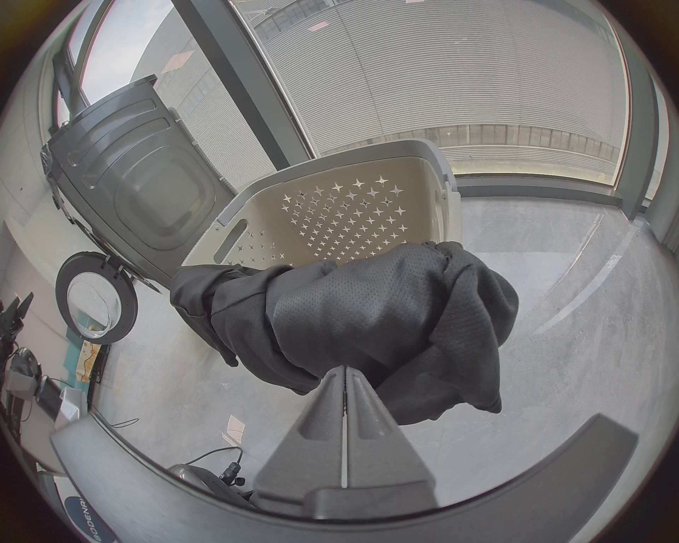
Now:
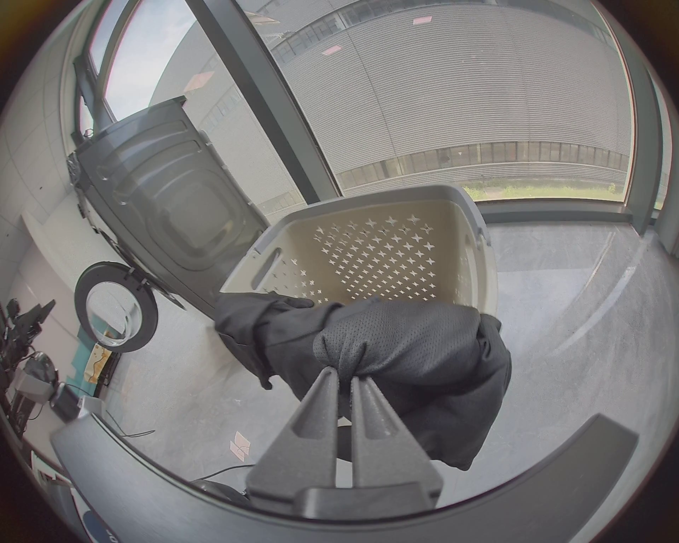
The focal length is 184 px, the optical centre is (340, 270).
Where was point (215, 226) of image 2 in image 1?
[185, 203]
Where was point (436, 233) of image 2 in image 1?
[406, 195]
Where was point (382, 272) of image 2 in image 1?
[354, 242]
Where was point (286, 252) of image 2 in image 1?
[253, 224]
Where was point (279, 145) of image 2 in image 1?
[251, 116]
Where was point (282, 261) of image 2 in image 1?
[248, 233]
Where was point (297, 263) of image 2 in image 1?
[264, 235]
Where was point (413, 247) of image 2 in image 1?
[383, 212]
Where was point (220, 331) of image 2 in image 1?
[175, 304]
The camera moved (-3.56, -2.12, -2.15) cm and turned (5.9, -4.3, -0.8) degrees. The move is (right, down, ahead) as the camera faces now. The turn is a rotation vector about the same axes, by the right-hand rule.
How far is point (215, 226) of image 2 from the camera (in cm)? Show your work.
Same point in image 1: (185, 203)
Lens distortion: too large to triangulate
Estimated depth ≈ 50.1 cm
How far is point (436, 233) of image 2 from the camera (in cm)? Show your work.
Same point in image 1: (406, 195)
Lens distortion: too large to triangulate
Estimated depth ≈ 25.9 cm
